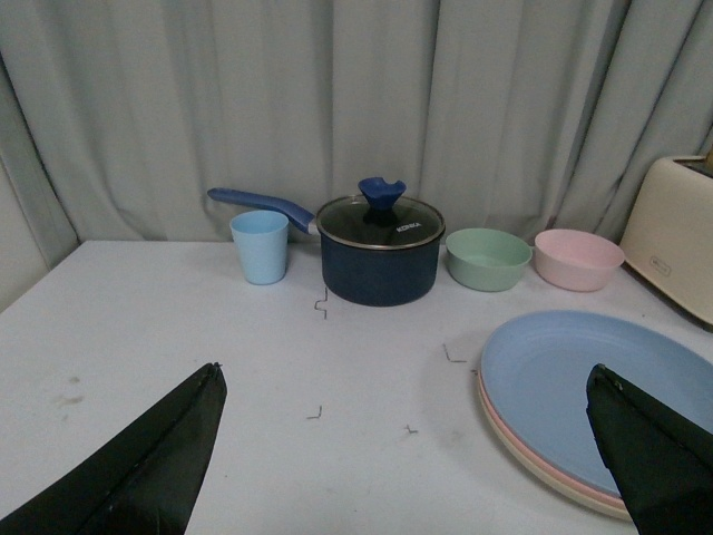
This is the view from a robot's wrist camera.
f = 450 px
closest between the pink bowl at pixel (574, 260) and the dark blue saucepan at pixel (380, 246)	The dark blue saucepan
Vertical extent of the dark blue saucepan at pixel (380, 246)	0.137 meters
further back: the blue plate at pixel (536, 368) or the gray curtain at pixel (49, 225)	The gray curtain
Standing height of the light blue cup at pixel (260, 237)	0.085 meters
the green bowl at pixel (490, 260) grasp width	0.113 meters
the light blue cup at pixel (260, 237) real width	0.064 meters
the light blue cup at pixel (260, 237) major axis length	0.104 meters
